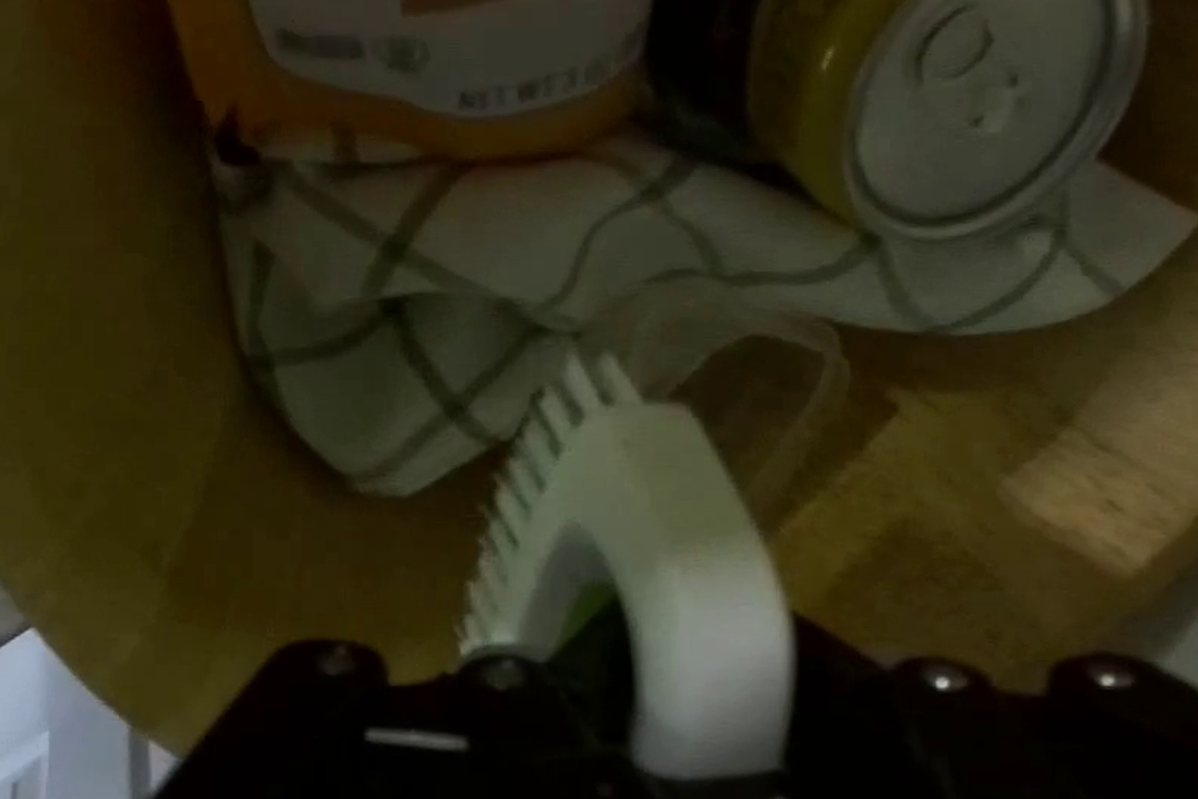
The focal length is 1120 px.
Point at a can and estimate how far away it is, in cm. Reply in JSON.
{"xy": [924, 73], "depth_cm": 18.3}
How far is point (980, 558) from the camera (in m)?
0.301
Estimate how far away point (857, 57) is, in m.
0.181
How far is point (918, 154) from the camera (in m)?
0.192
